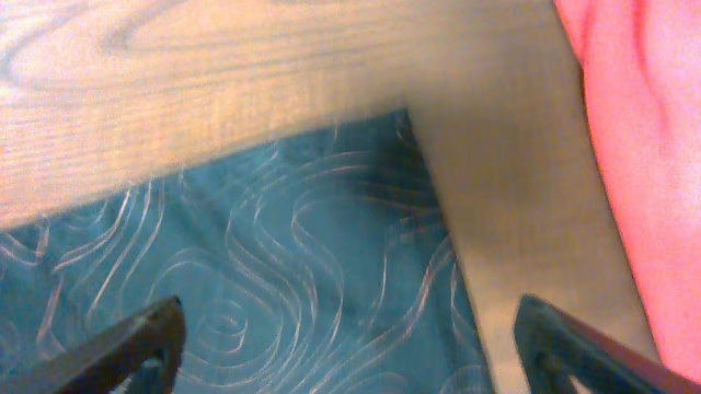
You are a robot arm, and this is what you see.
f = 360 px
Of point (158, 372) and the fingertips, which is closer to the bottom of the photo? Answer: Point (158, 372).
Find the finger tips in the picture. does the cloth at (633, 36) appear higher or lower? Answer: Higher.
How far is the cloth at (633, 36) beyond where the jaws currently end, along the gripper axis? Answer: Roughly 127 millimeters.
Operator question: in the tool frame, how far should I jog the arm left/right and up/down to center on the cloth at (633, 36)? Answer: Right by 146 millimeters, then up by 70 millimeters.
